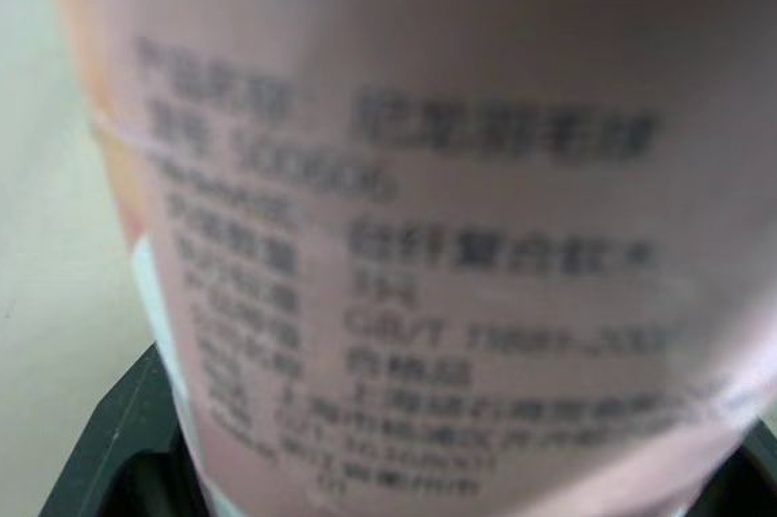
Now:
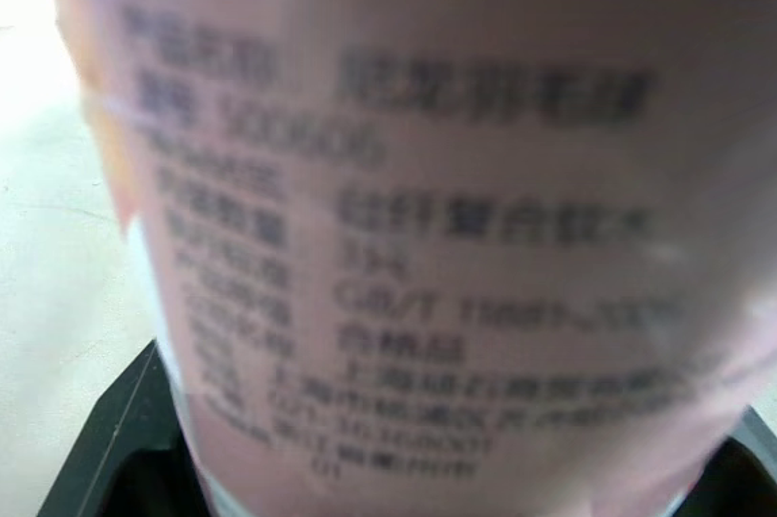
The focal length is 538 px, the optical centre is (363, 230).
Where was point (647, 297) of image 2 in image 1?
moved
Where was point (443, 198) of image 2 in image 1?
moved
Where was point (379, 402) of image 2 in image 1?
moved
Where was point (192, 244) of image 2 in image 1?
moved
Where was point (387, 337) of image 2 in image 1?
moved
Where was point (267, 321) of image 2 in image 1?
moved
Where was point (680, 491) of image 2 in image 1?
moved
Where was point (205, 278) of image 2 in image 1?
moved
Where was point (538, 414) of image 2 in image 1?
moved
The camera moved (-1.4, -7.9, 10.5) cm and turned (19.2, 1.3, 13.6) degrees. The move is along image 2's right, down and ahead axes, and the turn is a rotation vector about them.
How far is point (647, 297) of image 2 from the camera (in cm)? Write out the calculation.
Same point in image 1: it moved, so can't triangulate
Estimated depth ~ 4.8 cm
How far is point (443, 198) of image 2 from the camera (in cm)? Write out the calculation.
Same point in image 1: it moved, so can't triangulate
Estimated depth ~ 4.5 cm
